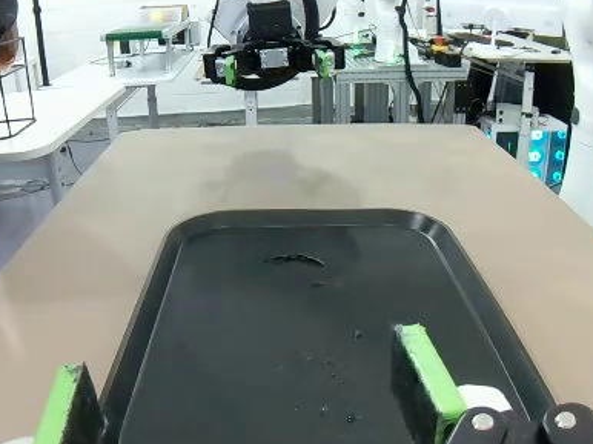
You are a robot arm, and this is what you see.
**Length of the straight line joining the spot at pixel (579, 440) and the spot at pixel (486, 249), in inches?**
17.0 inches

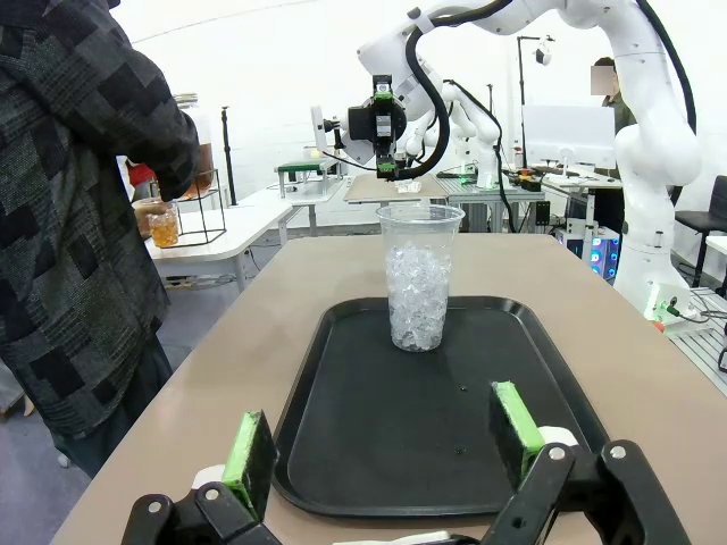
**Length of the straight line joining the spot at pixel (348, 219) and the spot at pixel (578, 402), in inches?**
146.6 inches

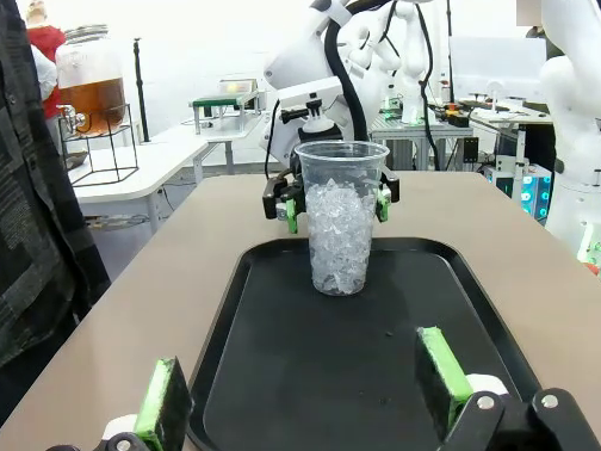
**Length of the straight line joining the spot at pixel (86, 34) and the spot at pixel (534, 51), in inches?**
83.4 inches

